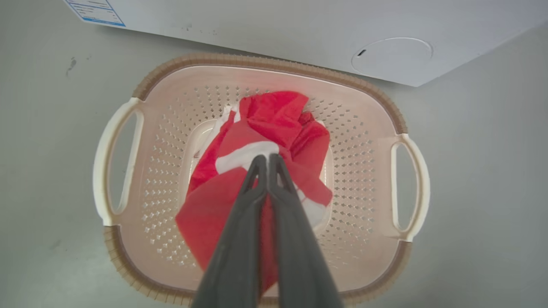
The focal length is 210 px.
Relative to the camera, the bright red fabric clothes at (x=274, y=115) sits at a depth of 0.259 m.
Of the cream perforated plastic basket at (x=264, y=63) and the point at (x=498, y=149), the one nearer the lens is the cream perforated plastic basket at (x=264, y=63).
The range from the camera to the point at (x=174, y=137) is 0.294 m.
Of the point at (x=102, y=121) and the point at (x=382, y=18), the one with the larger depth is the point at (x=102, y=121).
